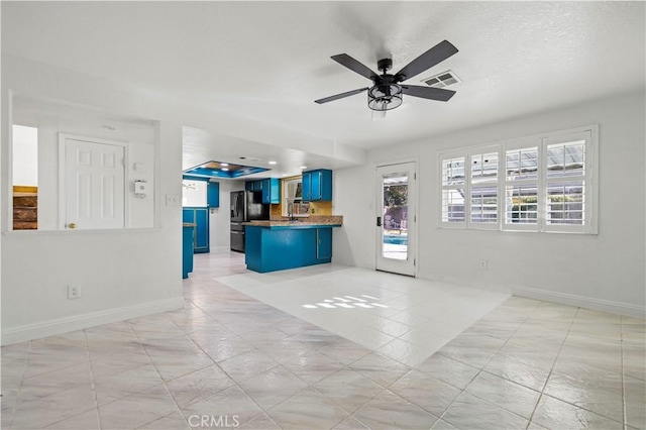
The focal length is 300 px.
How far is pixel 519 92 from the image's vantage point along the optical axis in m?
3.27

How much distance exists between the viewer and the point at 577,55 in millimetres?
2500

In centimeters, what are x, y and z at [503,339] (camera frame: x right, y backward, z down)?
(165, -270, 114)

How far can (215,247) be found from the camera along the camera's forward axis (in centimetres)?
890

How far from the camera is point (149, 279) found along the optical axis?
10.9 feet

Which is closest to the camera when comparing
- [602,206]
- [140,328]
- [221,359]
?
[221,359]

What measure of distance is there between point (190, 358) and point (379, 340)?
5.19 ft

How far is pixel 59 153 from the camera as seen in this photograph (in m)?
4.12

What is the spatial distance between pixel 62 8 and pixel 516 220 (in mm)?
5215

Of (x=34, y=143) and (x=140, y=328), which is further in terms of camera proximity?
(x=34, y=143)

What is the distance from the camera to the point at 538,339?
2.71 metres

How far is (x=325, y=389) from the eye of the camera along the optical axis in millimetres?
1919

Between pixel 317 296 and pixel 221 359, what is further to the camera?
pixel 317 296

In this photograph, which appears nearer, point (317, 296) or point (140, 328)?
point (140, 328)

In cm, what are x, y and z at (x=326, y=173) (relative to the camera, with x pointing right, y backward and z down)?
(8, -691, -98)

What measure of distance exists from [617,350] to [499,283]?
186 cm

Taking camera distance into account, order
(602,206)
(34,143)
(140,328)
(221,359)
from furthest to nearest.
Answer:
(34,143)
(602,206)
(140,328)
(221,359)

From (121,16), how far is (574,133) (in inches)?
192

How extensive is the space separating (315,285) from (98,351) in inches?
114

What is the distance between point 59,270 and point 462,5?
4.00m

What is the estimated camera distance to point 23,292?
8.64 ft

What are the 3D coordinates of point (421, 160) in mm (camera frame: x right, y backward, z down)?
(1751, -5254, -961)

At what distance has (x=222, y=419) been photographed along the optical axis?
1.63m
